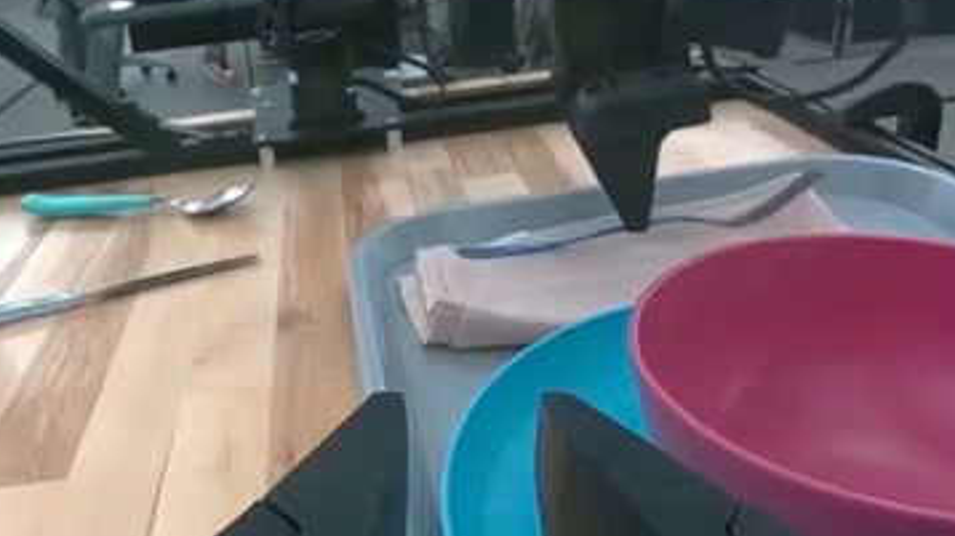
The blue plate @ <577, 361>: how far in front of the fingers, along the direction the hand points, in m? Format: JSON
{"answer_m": 0.230}
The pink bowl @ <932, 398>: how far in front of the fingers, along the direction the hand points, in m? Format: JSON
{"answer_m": 0.168}
